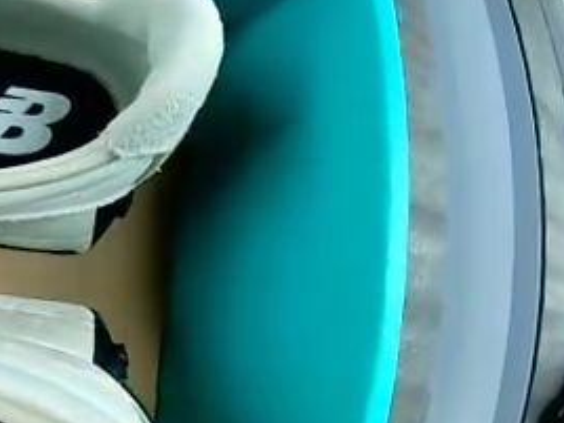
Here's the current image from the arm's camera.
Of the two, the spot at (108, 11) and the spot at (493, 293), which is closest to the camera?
spot at (108, 11)
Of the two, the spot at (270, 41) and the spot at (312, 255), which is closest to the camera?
spot at (312, 255)
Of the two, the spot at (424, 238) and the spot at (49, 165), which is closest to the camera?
spot at (49, 165)
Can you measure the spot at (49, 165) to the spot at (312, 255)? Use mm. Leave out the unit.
80
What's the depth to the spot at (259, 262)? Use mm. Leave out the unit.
155
